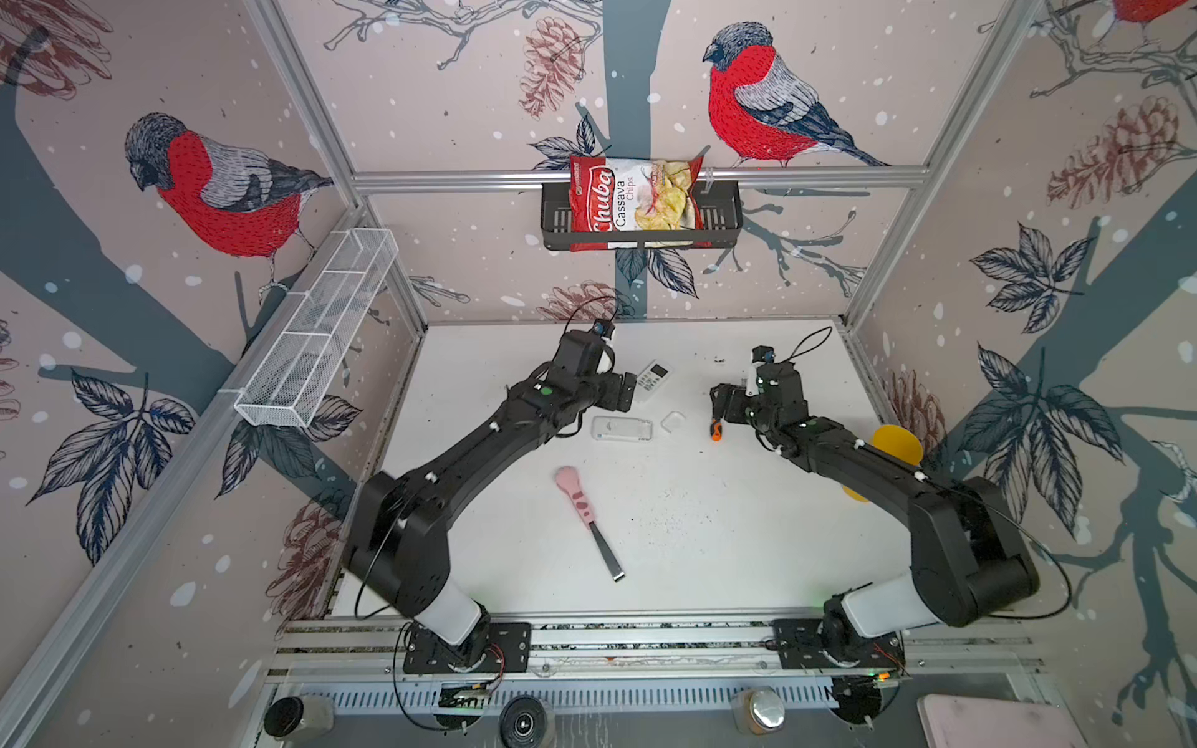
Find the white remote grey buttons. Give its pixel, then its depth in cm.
(604, 428), 100.6 cm
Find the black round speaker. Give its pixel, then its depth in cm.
(523, 719), 59.4 cm
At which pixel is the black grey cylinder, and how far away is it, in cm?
(287, 717), 61.2 cm
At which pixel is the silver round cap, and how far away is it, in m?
(757, 710), 0.603 m
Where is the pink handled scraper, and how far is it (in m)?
(567, 477), 0.930 m
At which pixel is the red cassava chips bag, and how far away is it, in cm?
(614, 202), 88.7 cm
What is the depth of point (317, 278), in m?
0.811
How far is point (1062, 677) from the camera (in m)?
0.724
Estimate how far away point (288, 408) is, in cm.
63.6
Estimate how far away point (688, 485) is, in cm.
93.5
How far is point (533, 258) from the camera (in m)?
1.130
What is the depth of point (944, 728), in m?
0.653
